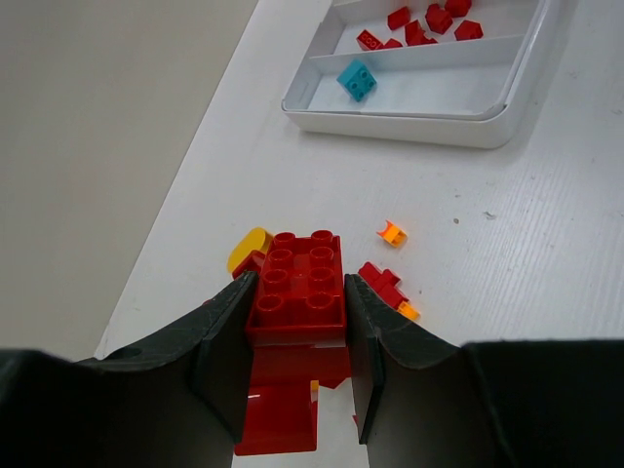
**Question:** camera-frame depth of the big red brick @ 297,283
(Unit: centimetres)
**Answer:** ~13.5 centimetres

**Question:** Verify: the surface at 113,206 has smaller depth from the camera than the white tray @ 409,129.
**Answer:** no

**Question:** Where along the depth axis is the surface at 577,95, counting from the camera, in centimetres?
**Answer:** ~31.2 centimetres

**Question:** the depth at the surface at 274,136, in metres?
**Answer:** ~0.526 metres

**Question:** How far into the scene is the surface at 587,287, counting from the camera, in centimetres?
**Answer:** ~26.5 centimetres

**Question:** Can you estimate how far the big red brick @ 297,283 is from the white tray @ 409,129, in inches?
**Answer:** ~11.0 inches

